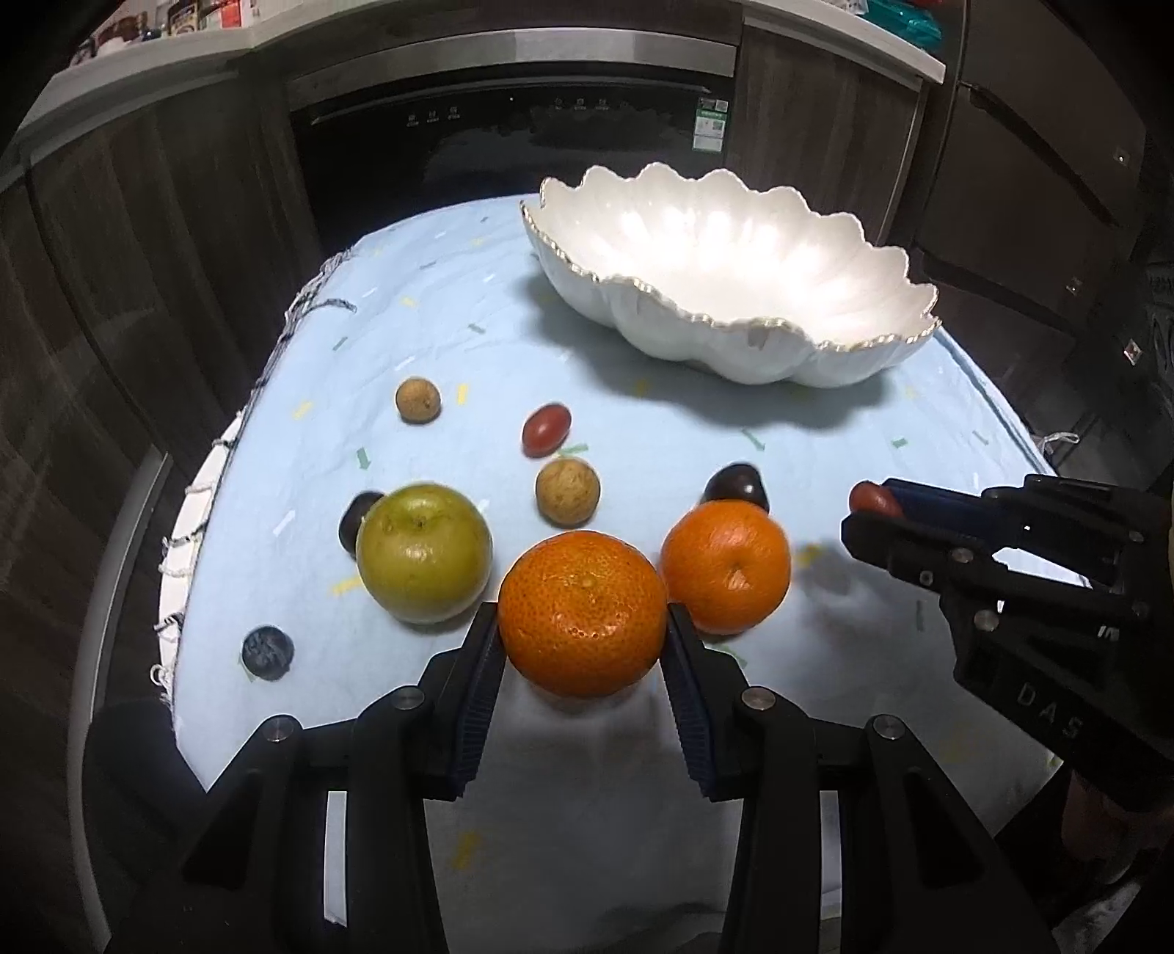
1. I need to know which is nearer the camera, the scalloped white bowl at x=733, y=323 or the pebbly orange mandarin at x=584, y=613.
The pebbly orange mandarin.
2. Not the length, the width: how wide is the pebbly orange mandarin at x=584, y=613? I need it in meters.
0.040 meters.
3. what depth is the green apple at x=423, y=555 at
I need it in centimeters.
13.2 centimeters.
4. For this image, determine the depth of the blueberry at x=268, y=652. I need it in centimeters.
13.5 centimeters.
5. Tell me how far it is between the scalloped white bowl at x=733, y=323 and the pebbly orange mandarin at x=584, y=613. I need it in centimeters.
13.6 centimeters.
